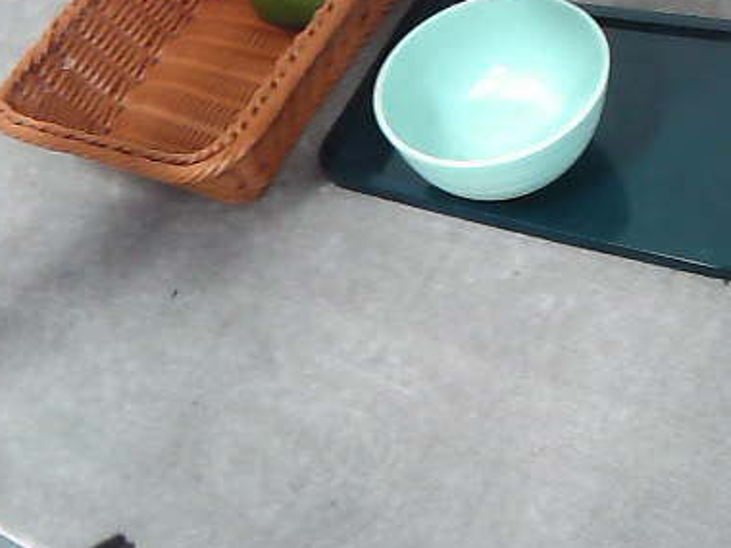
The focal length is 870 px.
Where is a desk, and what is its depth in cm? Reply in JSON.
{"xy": [497, 472], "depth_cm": 39.3}
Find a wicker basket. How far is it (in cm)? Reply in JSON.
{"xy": [168, 70], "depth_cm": 58.3}
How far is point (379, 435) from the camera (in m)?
0.417
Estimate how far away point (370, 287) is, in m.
0.464
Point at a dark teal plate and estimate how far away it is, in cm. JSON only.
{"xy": [708, 143], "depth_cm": 45.3}
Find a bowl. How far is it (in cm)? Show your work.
Pixel: (493, 93)
Edge pixels: (372, 97), (604, 97)
Span in pixels = 604 - 372 = 232 px
Actual span ~ 11.9 cm
Depth = focal length * actual span / span in pixels = 870 * 11.9 / 232 = 44.6 cm
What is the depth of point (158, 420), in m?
0.452
